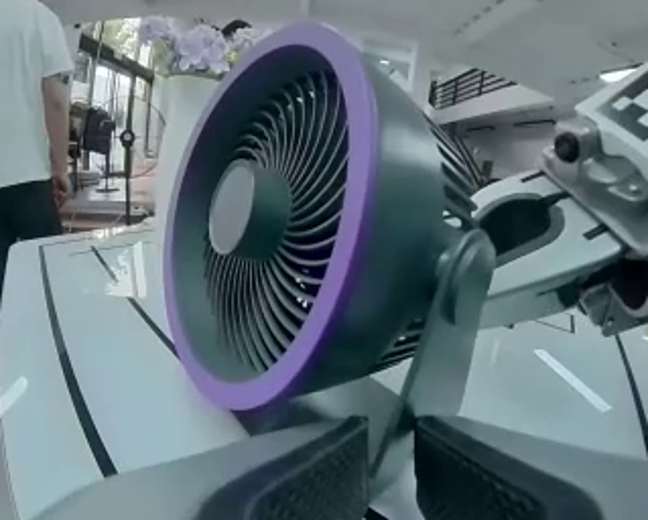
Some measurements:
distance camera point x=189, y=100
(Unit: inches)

14.8

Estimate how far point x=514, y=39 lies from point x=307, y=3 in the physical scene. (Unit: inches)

92.7

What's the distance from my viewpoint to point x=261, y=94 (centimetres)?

14.2

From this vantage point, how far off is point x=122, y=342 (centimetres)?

22.9

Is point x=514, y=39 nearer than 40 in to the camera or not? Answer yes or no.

No

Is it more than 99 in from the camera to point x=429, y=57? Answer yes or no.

Yes

